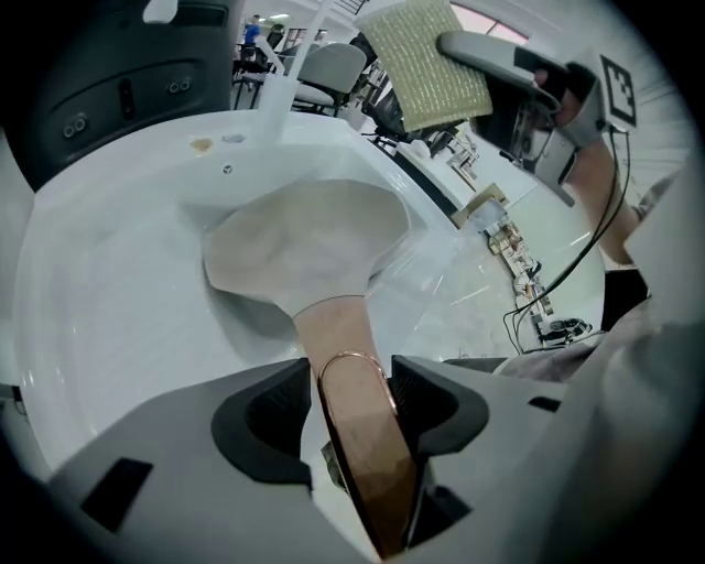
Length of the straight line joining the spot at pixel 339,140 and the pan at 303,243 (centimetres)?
27.2 centimetres
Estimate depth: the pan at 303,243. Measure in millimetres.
321 millimetres
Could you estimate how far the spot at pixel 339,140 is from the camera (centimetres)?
33.2 centimetres
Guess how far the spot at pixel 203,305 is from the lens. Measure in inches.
5.3 inches
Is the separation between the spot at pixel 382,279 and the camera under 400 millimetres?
yes
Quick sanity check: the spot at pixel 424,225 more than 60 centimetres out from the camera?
no
